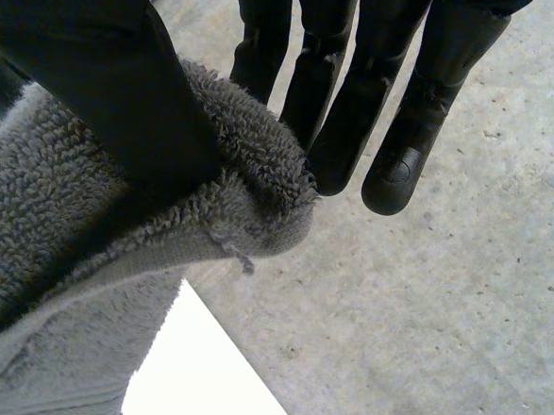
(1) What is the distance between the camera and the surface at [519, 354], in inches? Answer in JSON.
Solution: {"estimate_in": 21.6}
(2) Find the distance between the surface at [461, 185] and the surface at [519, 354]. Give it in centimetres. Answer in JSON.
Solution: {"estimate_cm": 26.5}
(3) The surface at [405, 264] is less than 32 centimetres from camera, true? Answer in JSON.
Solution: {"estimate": false}
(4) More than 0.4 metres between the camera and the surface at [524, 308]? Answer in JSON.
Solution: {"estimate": true}
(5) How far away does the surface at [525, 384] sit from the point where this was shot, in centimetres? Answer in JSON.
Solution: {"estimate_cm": 54.1}
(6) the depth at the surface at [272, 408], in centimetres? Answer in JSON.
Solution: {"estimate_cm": 60.5}
